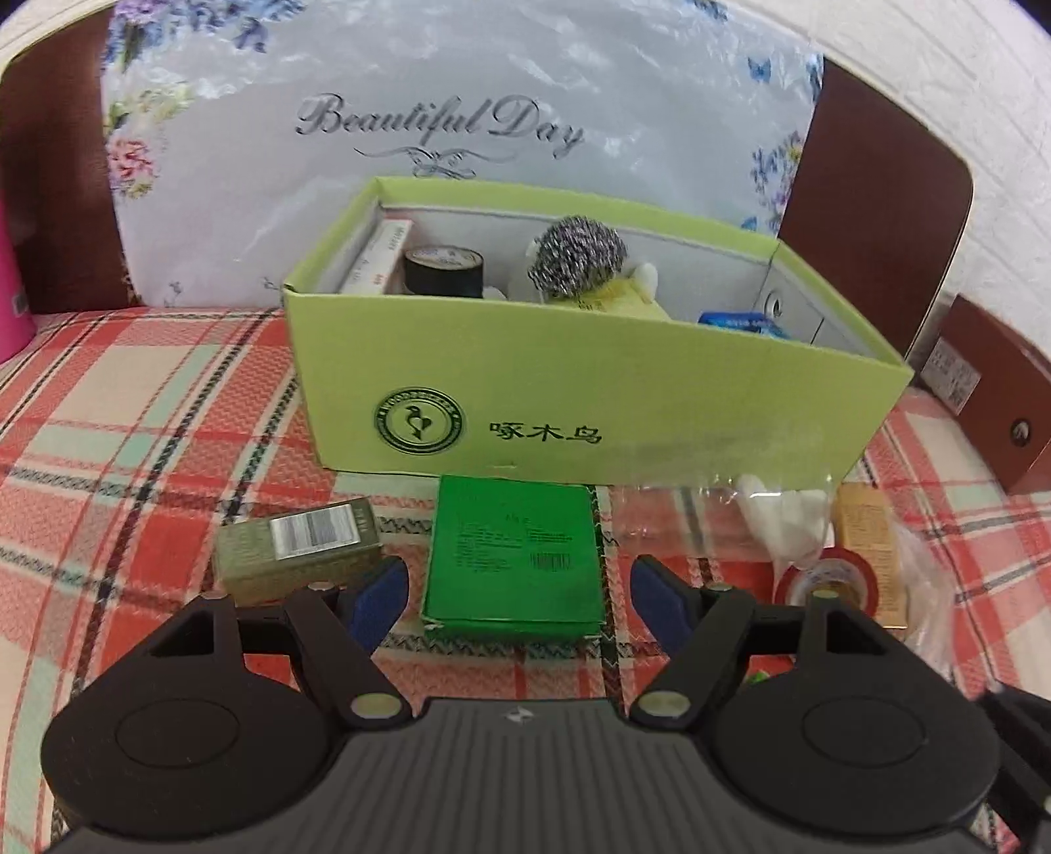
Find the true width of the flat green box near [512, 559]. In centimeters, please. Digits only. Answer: 6.2
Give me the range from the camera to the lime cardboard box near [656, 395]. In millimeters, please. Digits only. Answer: 182
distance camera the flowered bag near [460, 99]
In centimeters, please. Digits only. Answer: 22.9
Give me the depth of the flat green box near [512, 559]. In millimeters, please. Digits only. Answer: 167
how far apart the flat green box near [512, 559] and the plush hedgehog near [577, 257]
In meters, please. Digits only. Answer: 0.153
